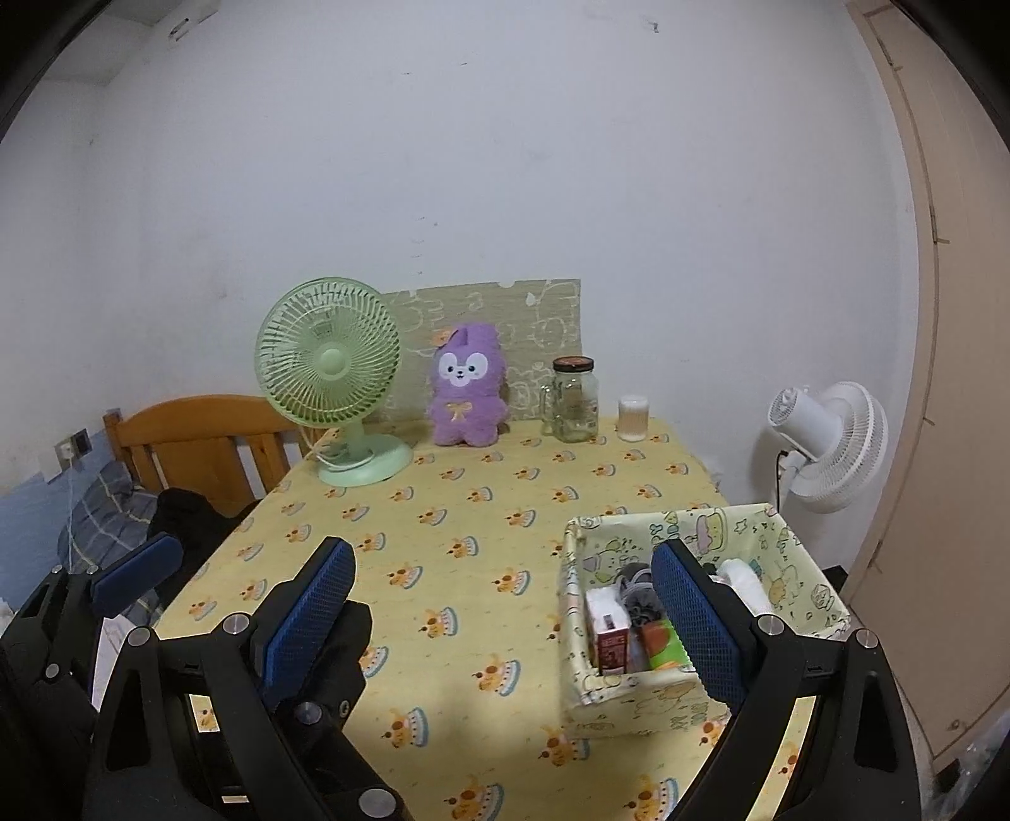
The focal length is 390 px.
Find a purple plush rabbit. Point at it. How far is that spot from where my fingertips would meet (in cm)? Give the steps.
Where the fingertips would meet: pixel (505, 542), depth ~ 12.9 cm
Purple plush rabbit: pixel (468, 408), depth ~ 66.6 cm
Ahead = object depth - fingertip depth = 66.6 - 12.9 = 53.7 cm
Right of the fingertips ~ -6.0 cm
Down from the fingertips ~ -8.2 cm
Distance = sqrt(ahead**2 + right**2 + down**2) = sqrt(53.7**2 + (-6.0)**2 + (-8.2)**2) = 54.7 cm
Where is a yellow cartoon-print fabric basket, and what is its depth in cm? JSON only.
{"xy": [654, 700], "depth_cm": 17.2}
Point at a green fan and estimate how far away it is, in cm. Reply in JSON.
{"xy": [327, 343], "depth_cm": 46.1}
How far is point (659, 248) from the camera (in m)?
0.643
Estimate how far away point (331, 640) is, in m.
0.089
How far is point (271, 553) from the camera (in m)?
0.425
